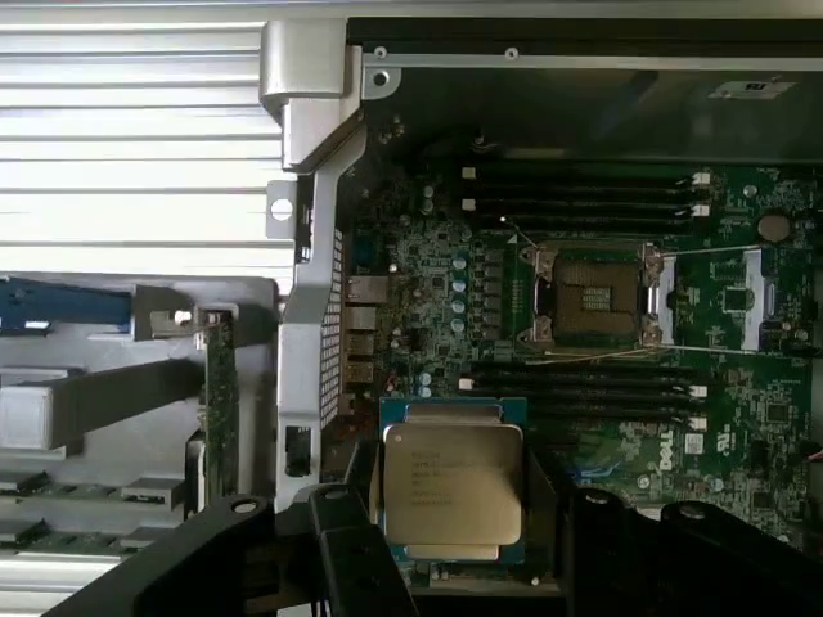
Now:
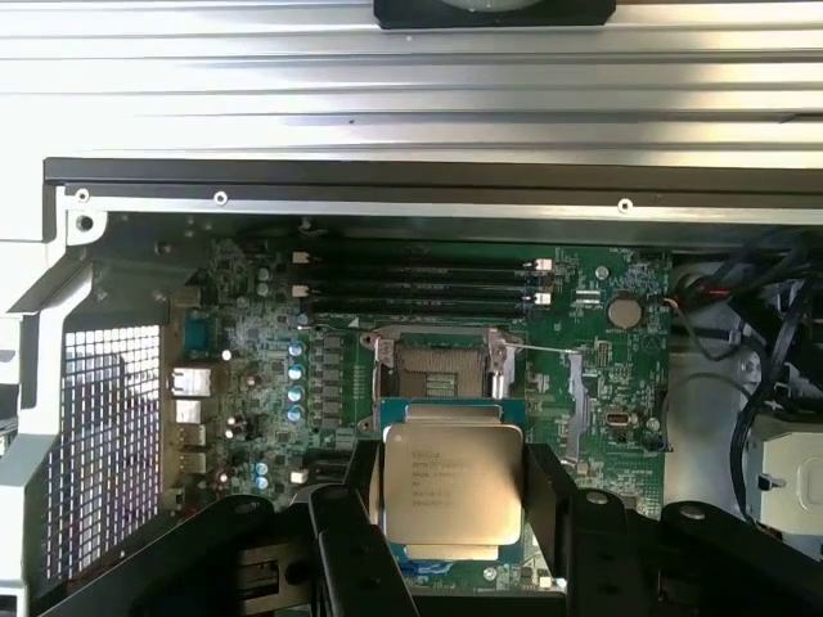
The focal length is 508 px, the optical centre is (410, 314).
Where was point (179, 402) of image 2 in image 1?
[355, 309]
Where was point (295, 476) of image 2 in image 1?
[459, 384]
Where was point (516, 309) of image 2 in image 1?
[668, 225]
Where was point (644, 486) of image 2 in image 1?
[792, 395]
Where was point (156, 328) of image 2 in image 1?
[341, 233]
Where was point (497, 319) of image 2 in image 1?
[650, 235]
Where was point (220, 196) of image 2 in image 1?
[511, 51]
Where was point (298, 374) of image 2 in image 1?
[462, 287]
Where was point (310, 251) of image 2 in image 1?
[476, 167]
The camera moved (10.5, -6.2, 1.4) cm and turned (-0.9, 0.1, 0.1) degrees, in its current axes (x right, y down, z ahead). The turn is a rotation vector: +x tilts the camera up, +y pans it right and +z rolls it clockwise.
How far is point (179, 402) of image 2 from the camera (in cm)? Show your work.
Same point in image 1: (355, 309)
Lens distortion: small
Without the rotation = (355, 309) rotated by (0.9, -0.1, -0.1) degrees = (354, 301)
Shift in x = 354 − 179 = 175 px
Pixels from centre = 354 − 410 = -56 px
Depth = (focal length × move right − pixels from centre × move ahead) / shift = (508 × 10.5 − (-56) × 1.4) / 175 = (5334 − (-78.4)) / 175 = 5412.4 / 175 = 30.9 cm
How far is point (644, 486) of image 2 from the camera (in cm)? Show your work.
Same point in image 1: (792, 395)
Lens distortion: small
Without the rotation = (792, 395) rotated by (0.9, -0.1, -0.1) degrees = (790, 386)
Shift in x = 790 − 644 = 146 px
Pixels from centre = 790 − 410 = 380 px
Depth = (focal length × move right − pixels from centre × move ahead) / shift = (508 × 10.5 − 380 × 1.4) / 146 = (5334 − 532) / 146 = 4802 / 146 = 32.9 cm
